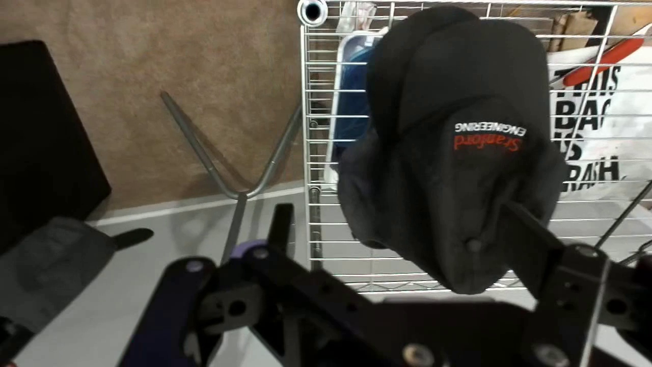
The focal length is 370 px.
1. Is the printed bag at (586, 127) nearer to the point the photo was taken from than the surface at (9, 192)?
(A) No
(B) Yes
B
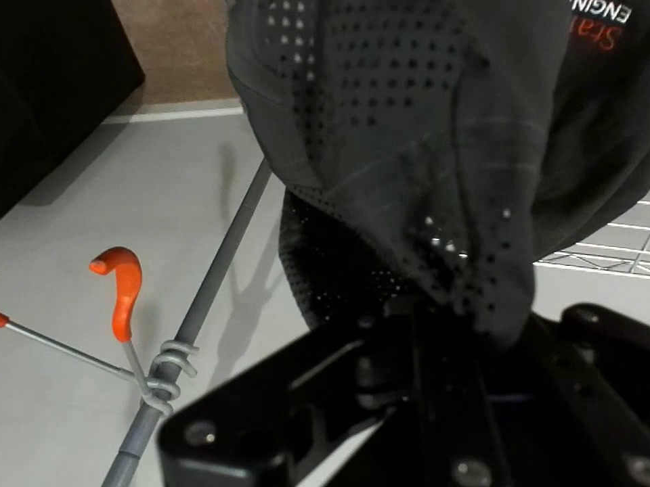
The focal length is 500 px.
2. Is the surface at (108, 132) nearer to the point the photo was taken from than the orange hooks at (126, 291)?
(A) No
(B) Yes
A
